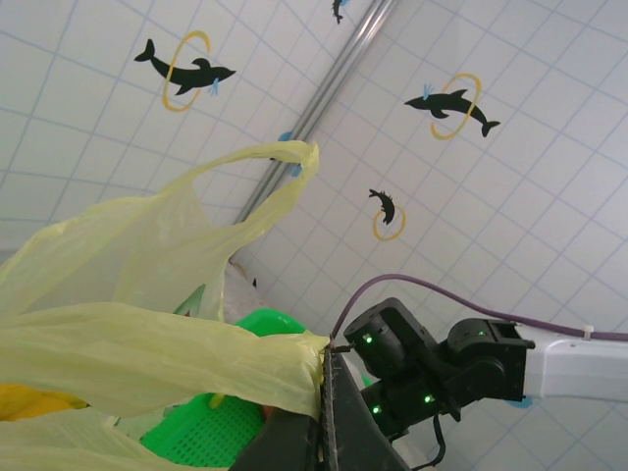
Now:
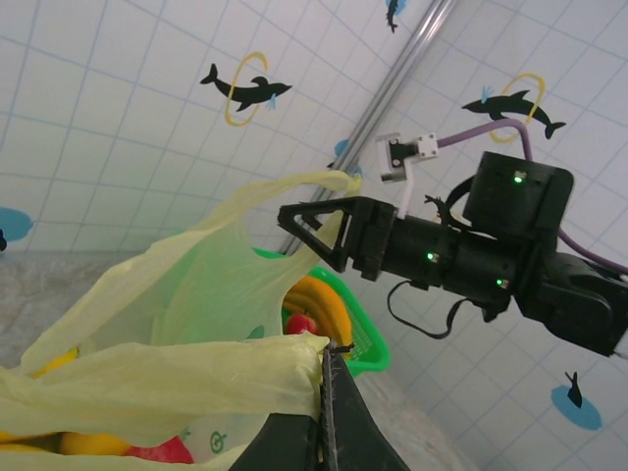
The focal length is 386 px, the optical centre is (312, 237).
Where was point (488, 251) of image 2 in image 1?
moved
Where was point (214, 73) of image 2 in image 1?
[150, 50]
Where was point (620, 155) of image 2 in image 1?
[546, 154]
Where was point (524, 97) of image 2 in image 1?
[463, 96]
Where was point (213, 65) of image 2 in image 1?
[149, 40]
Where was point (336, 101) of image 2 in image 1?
[280, 91]
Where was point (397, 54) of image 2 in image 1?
[342, 46]
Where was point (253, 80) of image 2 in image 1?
[194, 62]
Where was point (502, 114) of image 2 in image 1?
[443, 111]
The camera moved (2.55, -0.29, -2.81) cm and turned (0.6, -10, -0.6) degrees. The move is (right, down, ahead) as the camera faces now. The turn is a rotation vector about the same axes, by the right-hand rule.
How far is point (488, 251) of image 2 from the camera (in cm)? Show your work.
Same point in image 1: it moved, so can't triangulate
Depth by eye ≈ 31.6 cm
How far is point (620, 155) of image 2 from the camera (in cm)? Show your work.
Same point in image 1: (546, 154)
Lens distortion: small
Corrected for the turn = (546, 154) rotated by (-0.6, 10, 0.6) degrees = (650, 150)
Disparity in x = 650 - 620 = 30 px
Pixels from centre = 650 - 312 = 338 px
Depth = (focal length × move right - pixels from centre × move ahead) / disparity = (386 × 2.55 - 338 × (-2.81)) / 30 = (984.3 - (-949.78)) / 30 = 1934.08 / 30 = 64.5 cm
